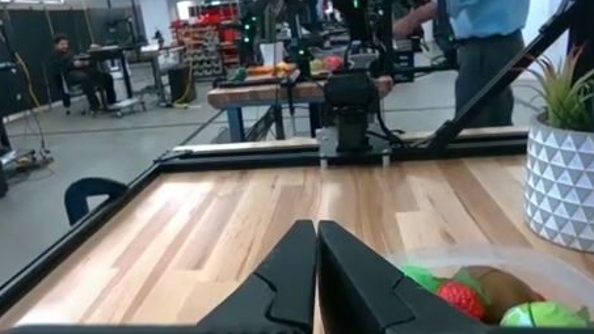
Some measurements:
What's the length of the vector from the produce at pixel (477, 299) to pixel (411, 227)?

The distance separating the produce at pixel (477, 299) and pixel (411, 227) is roughly 8.1 inches.

What's the length of the vector from pixel (0, 153) to pixel (28, 233)?

The distance separating pixel (0, 153) and pixel (28, 233) is roughly 62.6 inches.

What's the length of the vector from pixel (550, 76) to pixel (568, 113)?

The distance separating pixel (550, 76) and pixel (568, 113) is roughly 1.6 inches.

What's the length of the vector from pixel (119, 55) to pixel (310, 267)?

The distance separating pixel (119, 55) and pixel (310, 267) is roughly 214.5 inches.

